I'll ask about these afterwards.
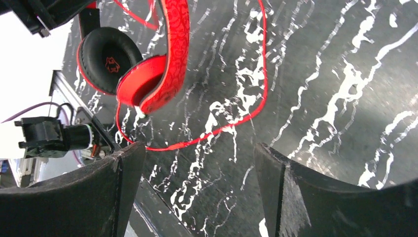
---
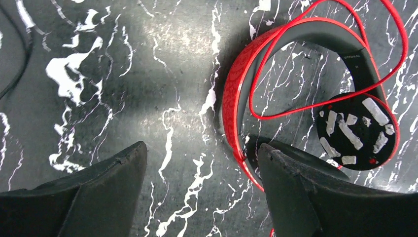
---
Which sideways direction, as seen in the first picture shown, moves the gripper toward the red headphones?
left
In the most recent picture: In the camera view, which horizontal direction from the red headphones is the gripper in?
left
